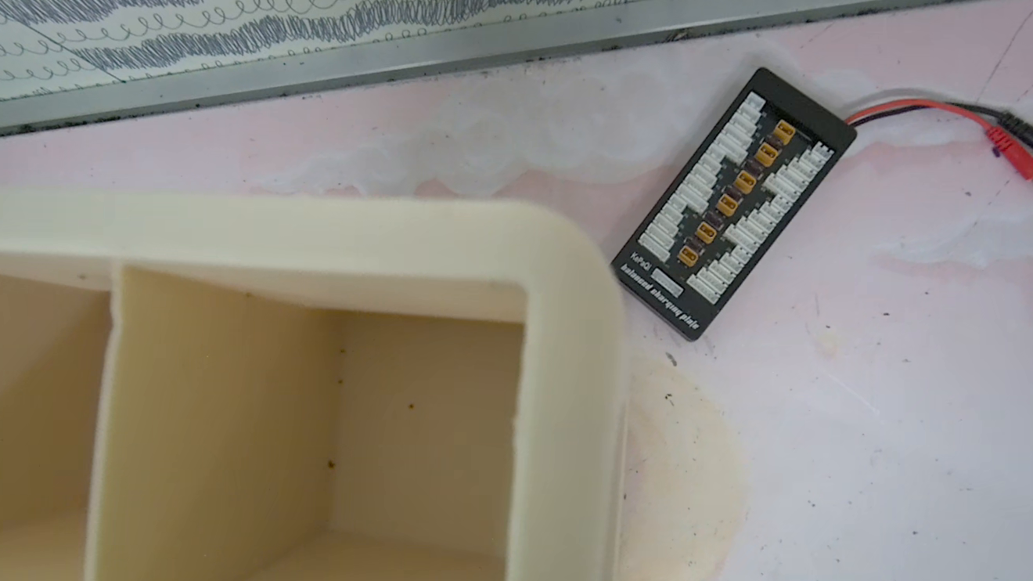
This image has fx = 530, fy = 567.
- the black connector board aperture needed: 6.6 centimeters
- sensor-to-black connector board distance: 30.4 centimeters
